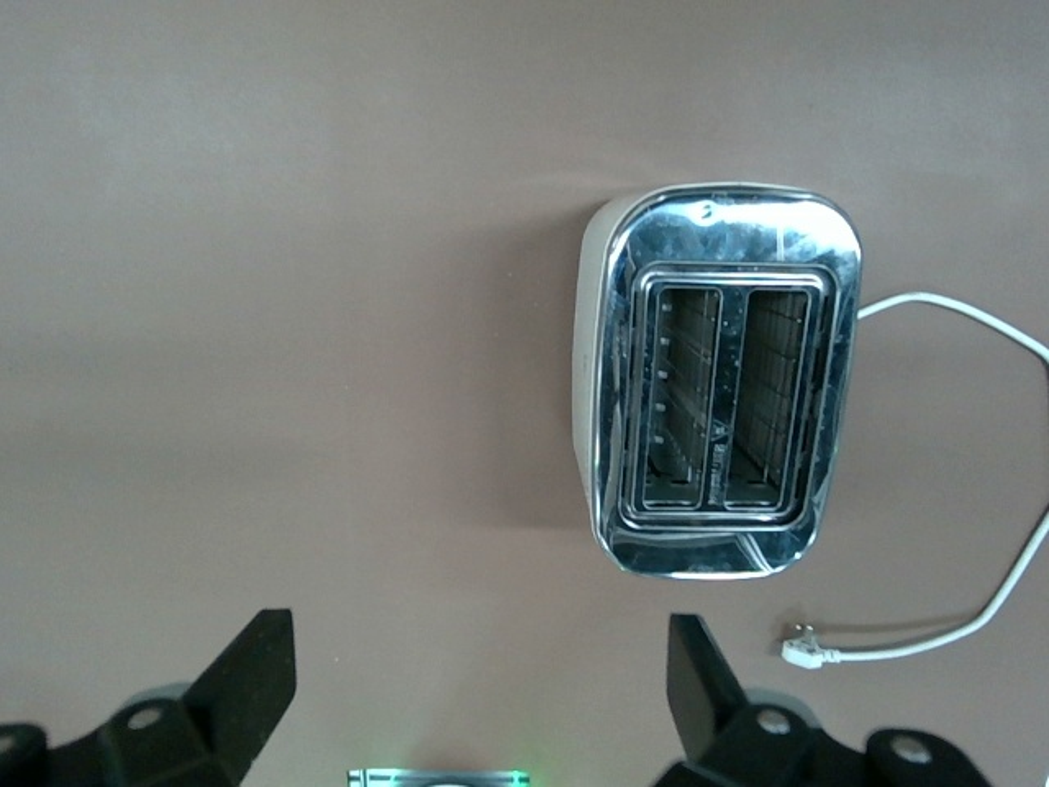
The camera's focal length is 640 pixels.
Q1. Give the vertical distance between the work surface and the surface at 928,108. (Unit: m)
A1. 0.000 m

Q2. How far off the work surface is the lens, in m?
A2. 0.542 m

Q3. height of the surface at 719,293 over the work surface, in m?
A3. 0.180 m

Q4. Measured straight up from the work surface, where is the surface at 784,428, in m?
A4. 0.166 m

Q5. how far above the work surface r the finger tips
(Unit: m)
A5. 0.401 m

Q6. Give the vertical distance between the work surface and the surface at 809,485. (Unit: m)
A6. 0.174 m

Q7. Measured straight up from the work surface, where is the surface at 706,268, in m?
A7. 0.182 m

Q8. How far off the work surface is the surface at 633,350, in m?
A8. 0.178 m

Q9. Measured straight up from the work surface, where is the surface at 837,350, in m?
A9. 0.180 m

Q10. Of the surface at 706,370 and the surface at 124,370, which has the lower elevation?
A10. the surface at 124,370

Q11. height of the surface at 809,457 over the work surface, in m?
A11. 0.175 m

